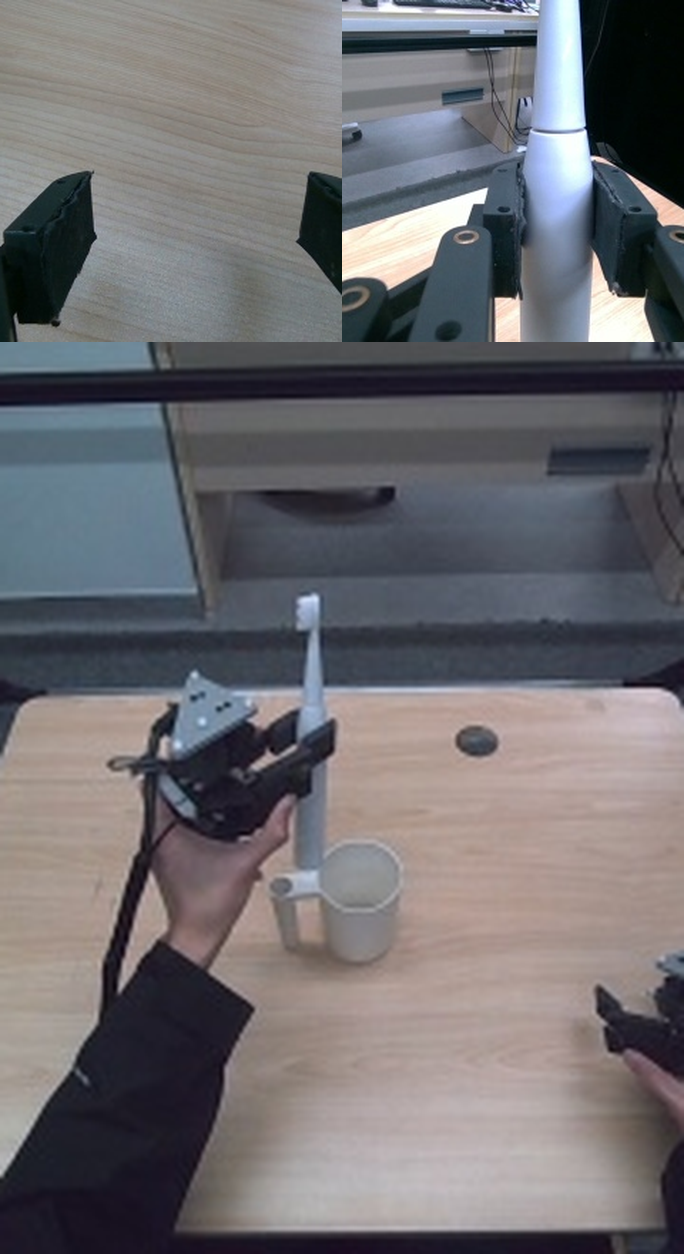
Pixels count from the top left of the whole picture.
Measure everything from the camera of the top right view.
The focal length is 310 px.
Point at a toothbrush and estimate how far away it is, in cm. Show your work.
Pixel: (559, 214)
Endpoints: (524, 171), (592, 171)
Size in pixels = 592 − 524 = 68 px
True size ≈ 2.1 cm
Depth = focal length × true size / size in pixels = 310 × 2.1 / 68 = 9.6 cm
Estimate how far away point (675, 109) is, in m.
0.799
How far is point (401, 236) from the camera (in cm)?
40.3
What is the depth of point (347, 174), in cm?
144.0
